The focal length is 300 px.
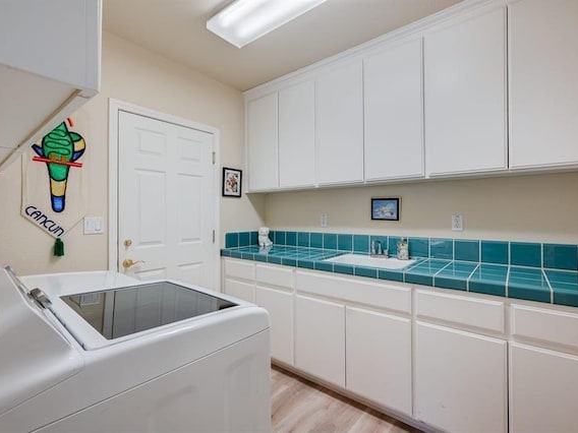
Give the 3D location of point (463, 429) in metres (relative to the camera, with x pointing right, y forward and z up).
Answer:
(0.91, 1.54, -1.11)

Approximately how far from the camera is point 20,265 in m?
1.71

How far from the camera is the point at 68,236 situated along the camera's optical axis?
1885 mm

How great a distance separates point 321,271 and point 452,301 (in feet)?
2.72

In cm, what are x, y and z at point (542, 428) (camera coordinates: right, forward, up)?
(116, 135, -97)

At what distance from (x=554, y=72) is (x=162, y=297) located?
2.14 m

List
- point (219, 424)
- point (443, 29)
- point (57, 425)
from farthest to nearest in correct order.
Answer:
point (443, 29) > point (219, 424) > point (57, 425)

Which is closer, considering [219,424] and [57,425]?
[57,425]

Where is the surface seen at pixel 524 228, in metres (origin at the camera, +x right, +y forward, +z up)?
(1.49, 1.87, -0.07)

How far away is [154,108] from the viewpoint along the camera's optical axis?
2.30m

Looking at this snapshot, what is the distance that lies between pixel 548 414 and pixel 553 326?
404 millimetres

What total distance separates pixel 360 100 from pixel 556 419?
6.85ft

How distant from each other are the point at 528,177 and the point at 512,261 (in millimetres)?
541

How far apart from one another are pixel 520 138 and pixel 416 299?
1.05 m

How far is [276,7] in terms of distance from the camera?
173cm

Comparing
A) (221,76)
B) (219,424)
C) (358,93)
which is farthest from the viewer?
(221,76)

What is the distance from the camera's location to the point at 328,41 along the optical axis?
7.08 ft

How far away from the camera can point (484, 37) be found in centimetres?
170

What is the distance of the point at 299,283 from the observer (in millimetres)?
2211

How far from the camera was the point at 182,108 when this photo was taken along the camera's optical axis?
8.18ft

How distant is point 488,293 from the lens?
1467 mm

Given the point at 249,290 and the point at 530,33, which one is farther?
the point at 249,290

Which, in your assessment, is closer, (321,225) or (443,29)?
(443,29)
